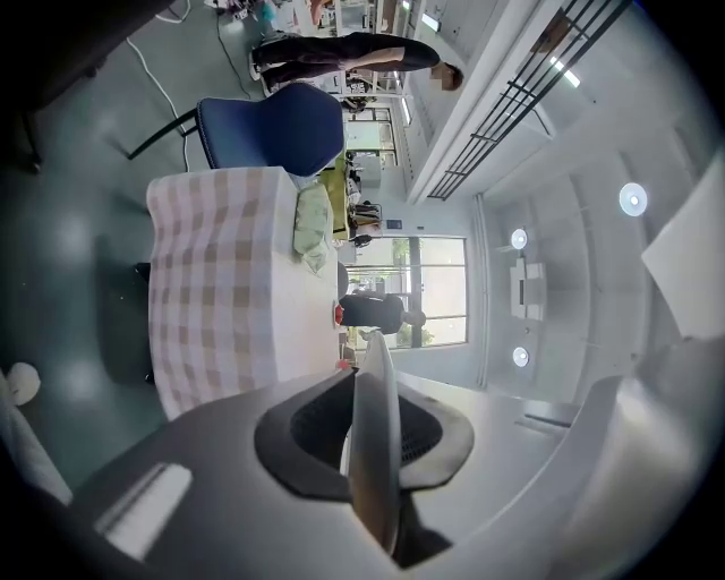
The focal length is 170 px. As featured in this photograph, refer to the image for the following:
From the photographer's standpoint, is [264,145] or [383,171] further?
[383,171]

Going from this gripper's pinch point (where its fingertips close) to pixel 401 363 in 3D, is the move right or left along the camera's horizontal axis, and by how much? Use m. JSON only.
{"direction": "right", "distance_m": 1.096}

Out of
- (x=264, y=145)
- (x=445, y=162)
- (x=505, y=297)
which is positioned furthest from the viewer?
(x=505, y=297)

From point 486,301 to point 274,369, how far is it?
558.2cm

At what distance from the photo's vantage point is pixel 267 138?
543 millimetres

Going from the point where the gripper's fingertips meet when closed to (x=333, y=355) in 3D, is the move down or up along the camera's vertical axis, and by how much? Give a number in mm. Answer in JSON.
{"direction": "down", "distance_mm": 255}

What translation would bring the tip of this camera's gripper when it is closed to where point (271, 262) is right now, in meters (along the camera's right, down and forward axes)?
(-0.143, -0.090, 0.123)

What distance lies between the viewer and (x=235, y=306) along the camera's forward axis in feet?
0.743

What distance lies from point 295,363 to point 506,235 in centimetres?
598.8

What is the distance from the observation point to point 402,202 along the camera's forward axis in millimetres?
4563

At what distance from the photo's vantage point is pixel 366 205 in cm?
418.7

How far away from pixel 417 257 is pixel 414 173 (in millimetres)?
2356

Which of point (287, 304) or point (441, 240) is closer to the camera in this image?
point (287, 304)

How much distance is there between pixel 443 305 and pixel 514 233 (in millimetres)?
2793

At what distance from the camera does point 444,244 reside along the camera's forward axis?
4812 mm

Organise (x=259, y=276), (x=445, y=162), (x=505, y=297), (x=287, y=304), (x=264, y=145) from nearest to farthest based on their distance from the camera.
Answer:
(x=259, y=276)
(x=287, y=304)
(x=264, y=145)
(x=445, y=162)
(x=505, y=297)

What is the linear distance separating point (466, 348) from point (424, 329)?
1.516 meters

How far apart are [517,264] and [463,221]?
2.021m

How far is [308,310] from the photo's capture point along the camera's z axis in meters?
0.408

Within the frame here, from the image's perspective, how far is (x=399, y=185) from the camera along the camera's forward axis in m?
4.531

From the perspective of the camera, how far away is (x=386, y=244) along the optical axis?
15.814ft

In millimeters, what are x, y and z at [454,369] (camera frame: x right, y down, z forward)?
(2851, 2583, 4670)

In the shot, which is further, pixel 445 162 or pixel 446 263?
pixel 446 263

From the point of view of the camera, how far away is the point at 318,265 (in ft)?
1.219

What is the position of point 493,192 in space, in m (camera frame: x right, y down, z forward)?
(3.728, -2.743, 3.838)

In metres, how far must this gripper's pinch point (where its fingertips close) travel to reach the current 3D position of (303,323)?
0.291

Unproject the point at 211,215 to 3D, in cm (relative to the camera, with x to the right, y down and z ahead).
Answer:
(-27.1, -12.8, 23.2)
